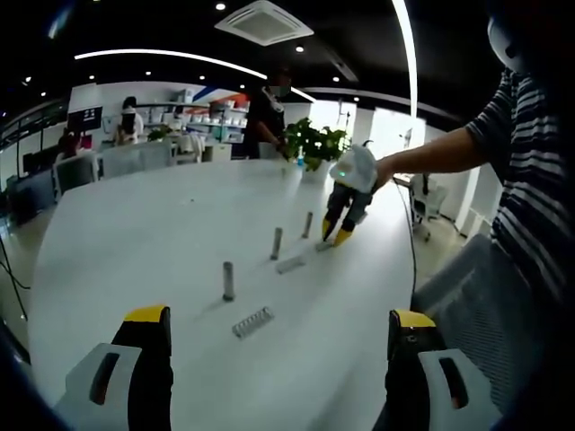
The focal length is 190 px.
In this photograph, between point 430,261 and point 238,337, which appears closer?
point 238,337

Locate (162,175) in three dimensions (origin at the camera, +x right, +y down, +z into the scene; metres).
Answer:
(-0.585, -0.227, 0.750)

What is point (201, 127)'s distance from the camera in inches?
160.81

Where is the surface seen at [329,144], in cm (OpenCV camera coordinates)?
(21.1, -38.1, 84.5)

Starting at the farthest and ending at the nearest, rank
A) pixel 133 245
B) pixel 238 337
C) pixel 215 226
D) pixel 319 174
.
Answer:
pixel 319 174 > pixel 215 226 > pixel 133 245 > pixel 238 337

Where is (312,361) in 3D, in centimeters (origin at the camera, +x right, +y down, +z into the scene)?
(2.9, 14.8, 16.4)

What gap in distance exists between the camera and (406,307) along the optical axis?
243mm

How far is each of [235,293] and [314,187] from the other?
69.8 centimetres

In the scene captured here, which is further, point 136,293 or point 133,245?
point 133,245

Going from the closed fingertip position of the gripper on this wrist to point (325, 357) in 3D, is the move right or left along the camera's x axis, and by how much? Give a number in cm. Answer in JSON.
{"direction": "right", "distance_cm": 4.1}

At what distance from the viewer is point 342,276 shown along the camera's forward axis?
307mm

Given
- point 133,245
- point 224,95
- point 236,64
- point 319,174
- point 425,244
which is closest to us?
point 133,245

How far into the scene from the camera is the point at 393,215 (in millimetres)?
673

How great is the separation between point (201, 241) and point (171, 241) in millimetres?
63

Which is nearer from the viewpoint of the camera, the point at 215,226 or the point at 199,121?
the point at 215,226

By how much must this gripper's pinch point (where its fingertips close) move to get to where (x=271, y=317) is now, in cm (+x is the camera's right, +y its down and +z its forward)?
(-2.0, 5.8, 9.9)

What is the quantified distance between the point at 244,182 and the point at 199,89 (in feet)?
17.17

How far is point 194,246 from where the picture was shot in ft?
1.05

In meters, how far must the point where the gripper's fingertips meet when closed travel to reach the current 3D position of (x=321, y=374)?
0.11

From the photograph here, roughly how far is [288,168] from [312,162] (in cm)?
39.2

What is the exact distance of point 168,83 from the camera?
3302mm

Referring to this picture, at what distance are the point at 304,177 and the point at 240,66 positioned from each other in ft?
14.75

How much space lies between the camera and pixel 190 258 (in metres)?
0.29

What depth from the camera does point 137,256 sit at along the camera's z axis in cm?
25.5

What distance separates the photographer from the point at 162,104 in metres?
3.44

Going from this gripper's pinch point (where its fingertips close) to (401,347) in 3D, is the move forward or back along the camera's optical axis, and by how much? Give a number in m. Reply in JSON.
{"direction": "back", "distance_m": 0.053}

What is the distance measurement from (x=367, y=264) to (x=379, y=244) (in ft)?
0.38
